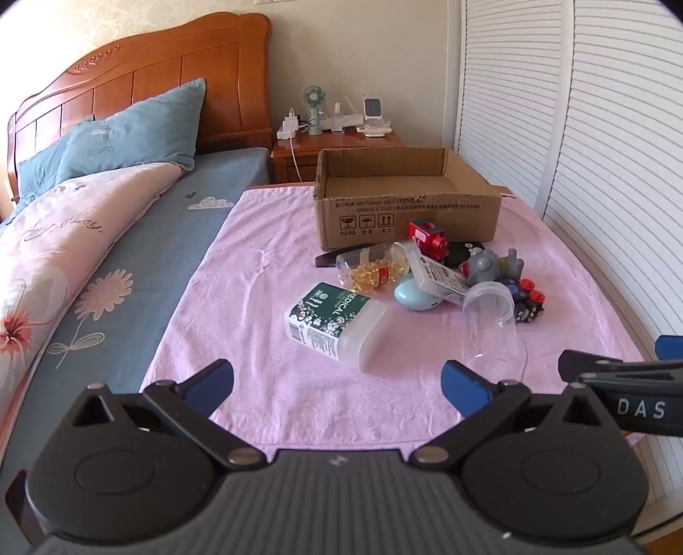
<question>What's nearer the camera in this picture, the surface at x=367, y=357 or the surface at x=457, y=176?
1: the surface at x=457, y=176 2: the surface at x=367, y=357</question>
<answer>2</answer>
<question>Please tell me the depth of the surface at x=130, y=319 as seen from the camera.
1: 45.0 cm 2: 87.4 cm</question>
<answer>1</answer>
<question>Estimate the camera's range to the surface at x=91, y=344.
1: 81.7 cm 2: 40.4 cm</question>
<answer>2</answer>
